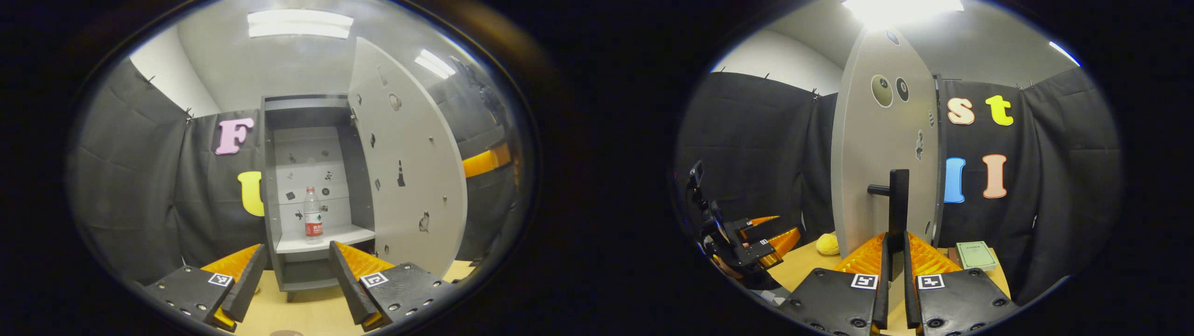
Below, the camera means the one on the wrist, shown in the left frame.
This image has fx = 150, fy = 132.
Give the depth of the wide grey cabinet door at pixel [411, 172] relative to the camera. Answer in a sentence.
The depth is 275 mm.
Give the depth of the white shelf at pixel [327, 238] relative to the camera. Answer in a sentence.
The depth is 543 mm.
Give the depth of the spot at pixel [214, 76] relative to the camera. Answer in a sentence.
The depth is 1636 mm.
Give the depth of the spot at pixel [310, 162] relative to the camera. Answer in a sentence.
The depth is 806 mm.
Give the depth of the spot at pixel [215, 233] relative to the camera. Answer in a sentence.
The depth is 760 mm.
Give the depth of the spot at pixel [333, 208] relative to the camera. Answer in a sentence.
The depth is 754 mm.
What's the depth of the spot at pixel [203, 98] in this frame? Tell me briefly.
Roughly 1739 mm.
The spot at pixel [171, 177] or the spot at pixel [369, 97], farther from camera? Answer in a sentence.
I'd go with the spot at pixel [171, 177].
